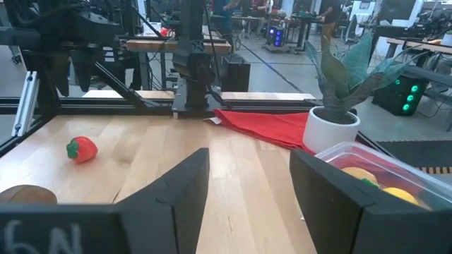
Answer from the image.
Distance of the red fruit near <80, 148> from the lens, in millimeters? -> 391 millimeters
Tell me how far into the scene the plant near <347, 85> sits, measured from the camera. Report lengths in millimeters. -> 408 millimeters
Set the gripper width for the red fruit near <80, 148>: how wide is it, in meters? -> 0.044 meters
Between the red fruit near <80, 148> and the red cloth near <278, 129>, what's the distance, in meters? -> 0.408 meters
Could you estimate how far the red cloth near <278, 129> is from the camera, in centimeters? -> 54.8 centimeters
